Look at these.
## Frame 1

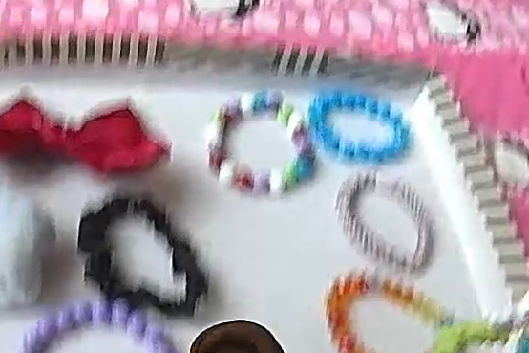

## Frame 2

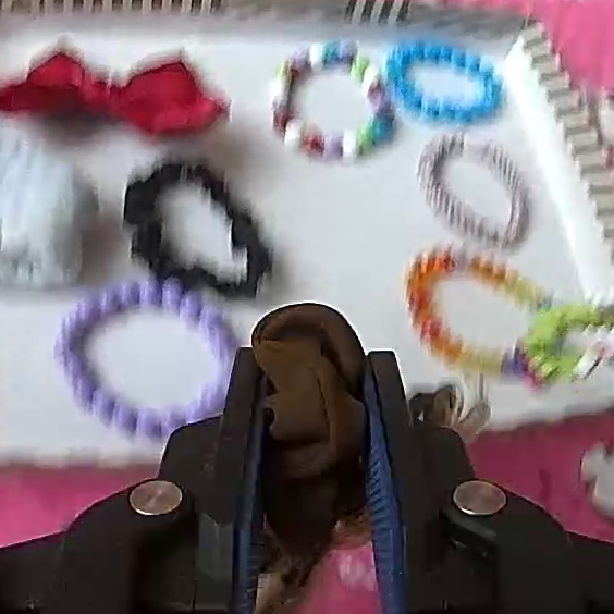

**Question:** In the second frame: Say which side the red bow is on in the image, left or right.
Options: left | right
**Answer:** left

